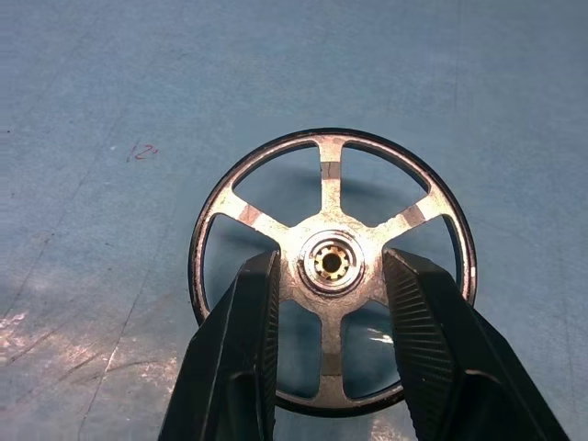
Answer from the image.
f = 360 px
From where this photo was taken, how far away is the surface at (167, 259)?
Approximately 12.9cm
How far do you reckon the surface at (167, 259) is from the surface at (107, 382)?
Approximately 4.3cm
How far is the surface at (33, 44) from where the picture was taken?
Approximately 17.0cm
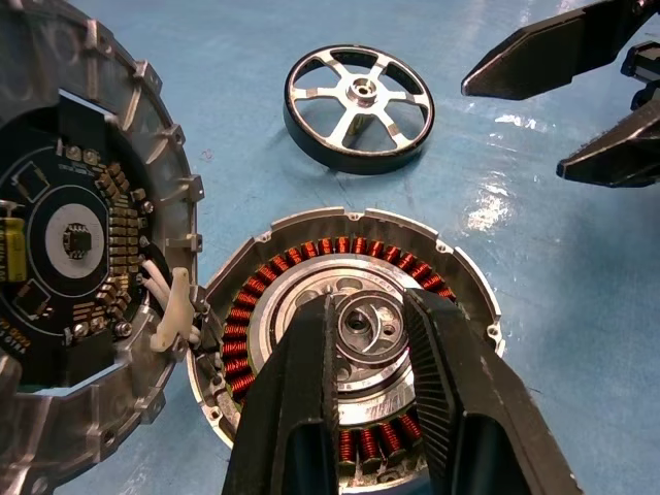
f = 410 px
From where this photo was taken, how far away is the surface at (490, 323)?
Approximately 13.7cm
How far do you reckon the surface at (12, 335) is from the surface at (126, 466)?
Approximately 9.2cm
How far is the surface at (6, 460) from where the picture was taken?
Approximately 6.7cm
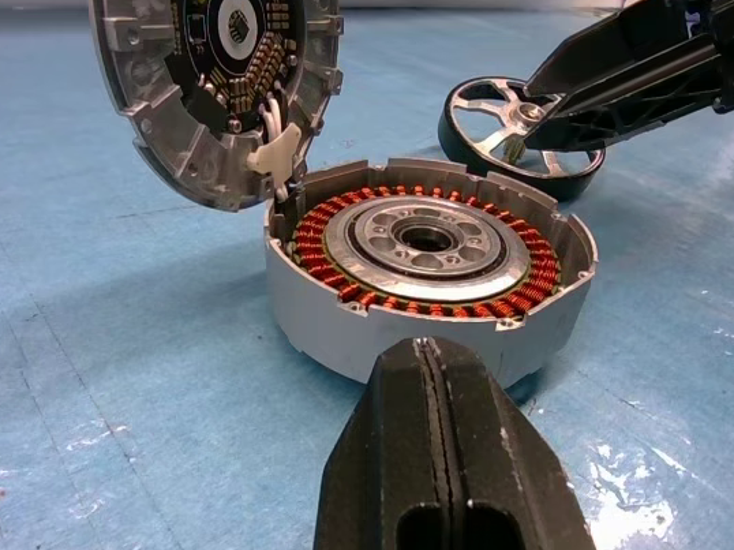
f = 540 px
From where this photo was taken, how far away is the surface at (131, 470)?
Approximately 11.7cm
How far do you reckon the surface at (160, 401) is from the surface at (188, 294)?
Approximately 4.4cm
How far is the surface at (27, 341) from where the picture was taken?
Approximately 14.4cm
